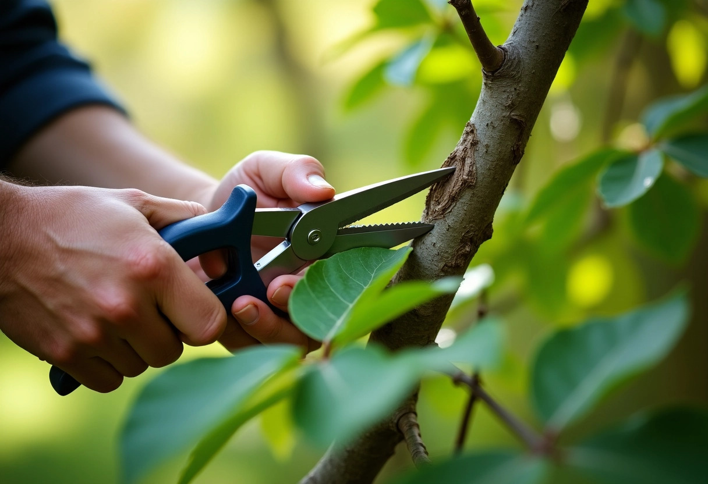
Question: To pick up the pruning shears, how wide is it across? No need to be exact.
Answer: I'd say 6 cm.

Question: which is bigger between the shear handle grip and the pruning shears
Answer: The pruning shears is the bigger object.

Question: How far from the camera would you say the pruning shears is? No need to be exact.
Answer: That's 36 cm.

